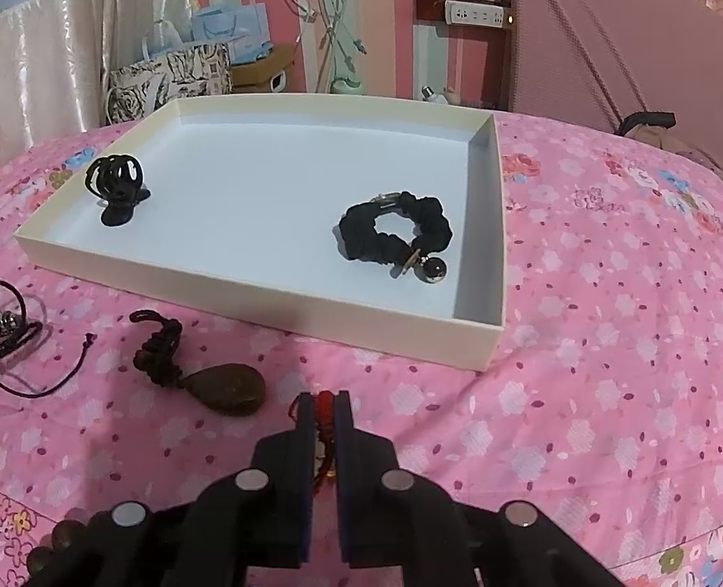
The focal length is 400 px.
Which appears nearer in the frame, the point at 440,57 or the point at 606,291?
the point at 606,291

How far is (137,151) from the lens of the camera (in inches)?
13.03

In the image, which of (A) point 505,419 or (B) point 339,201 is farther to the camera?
(B) point 339,201

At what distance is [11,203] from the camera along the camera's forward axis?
0.889 feet

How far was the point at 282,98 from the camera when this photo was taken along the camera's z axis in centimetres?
34.5

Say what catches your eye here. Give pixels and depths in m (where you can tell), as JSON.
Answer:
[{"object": "pink headboard", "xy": [645, 41]}, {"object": "red cord charm", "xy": [320, 423]}, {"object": "black scrunchie", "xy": [396, 227]}, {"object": "white tray", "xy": [254, 297], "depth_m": 0.183}, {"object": "black knotted cord", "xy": [159, 355]}]

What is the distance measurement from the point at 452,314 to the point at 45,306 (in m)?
0.261

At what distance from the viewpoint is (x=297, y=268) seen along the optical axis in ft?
0.749

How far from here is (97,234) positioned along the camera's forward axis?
0.847ft

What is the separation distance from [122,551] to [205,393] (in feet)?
0.405

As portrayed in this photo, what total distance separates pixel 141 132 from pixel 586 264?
398mm

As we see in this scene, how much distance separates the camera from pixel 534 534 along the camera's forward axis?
0.055 meters

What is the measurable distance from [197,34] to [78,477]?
1047 mm

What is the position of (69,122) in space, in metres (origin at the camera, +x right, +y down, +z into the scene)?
(-0.457, -0.280, 0.468)

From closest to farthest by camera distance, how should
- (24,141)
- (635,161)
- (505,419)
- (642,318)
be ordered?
(505,419)
(642,318)
(635,161)
(24,141)

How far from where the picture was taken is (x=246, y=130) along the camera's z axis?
0.359m

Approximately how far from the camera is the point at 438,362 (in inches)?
7.22

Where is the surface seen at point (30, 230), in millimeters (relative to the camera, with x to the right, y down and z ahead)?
(-252, -50, 226)
